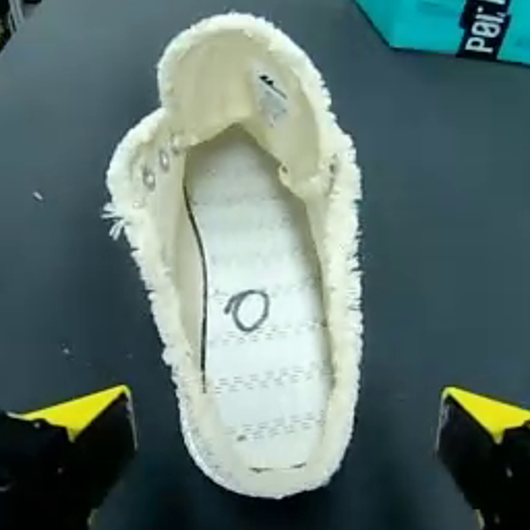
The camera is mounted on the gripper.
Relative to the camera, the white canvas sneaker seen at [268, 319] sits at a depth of 21.2 cm.
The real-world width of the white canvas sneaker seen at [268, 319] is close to 8.2 cm.
